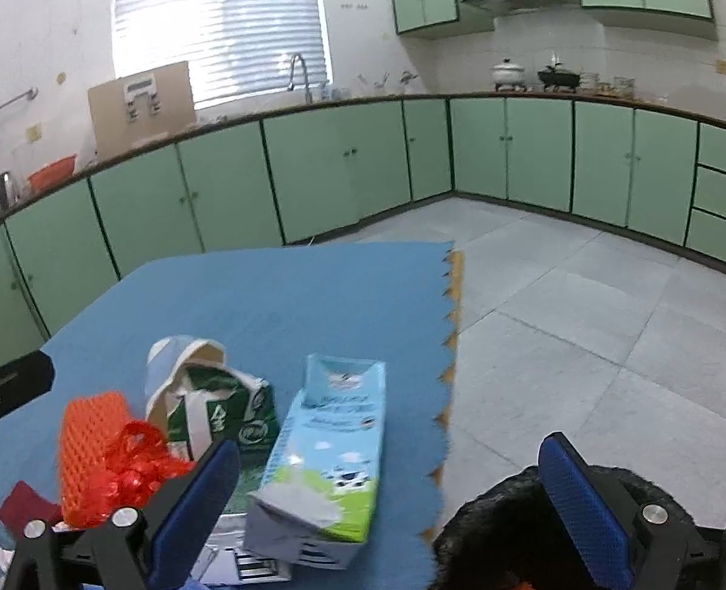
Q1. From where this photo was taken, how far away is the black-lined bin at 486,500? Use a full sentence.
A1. The depth of the black-lined bin at 486,500 is 13.8in.

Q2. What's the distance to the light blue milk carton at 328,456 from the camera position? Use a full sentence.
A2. In this image, the depth of the light blue milk carton at 328,456 is roughly 6.6in.

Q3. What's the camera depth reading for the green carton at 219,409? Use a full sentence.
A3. Along the camera's viewing axis, the green carton at 219,409 is 7.5in out.

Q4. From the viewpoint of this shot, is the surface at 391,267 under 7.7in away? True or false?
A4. False.

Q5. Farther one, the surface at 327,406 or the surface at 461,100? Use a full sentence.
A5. Between the surface at 327,406 and the surface at 461,100, the one lying at greater depth is the surface at 461,100.

